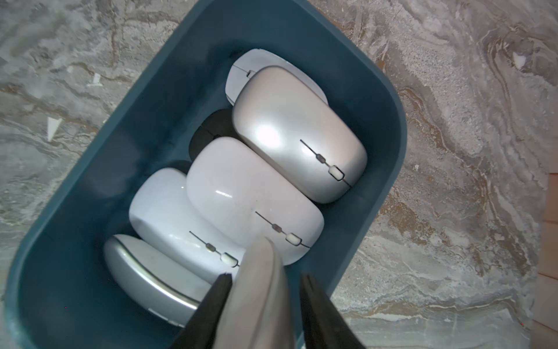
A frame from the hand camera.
How far do I need to slide sideways to line up with the storage box at (390, 127)? Measure in cm. Tell me briefly. -> Looks like 9.0 centimetres right.
How far do I need to slide sideways to line up with the pale mouse at (259, 302)? Measure in cm. Tell me briefly. -> Looks like 0.4 centimetres left.
How deep is the storage box at (390, 127) relative to the fingertips, in the gripper's pointing direction? Measure in cm. Tell me briefly. -> 8.2 centimetres or so.
Determine, in the wrist camera frame, whether the TCP must shift up or down to point straight at the storage box at (390, 127). Tell me briefly. -> The answer is up.
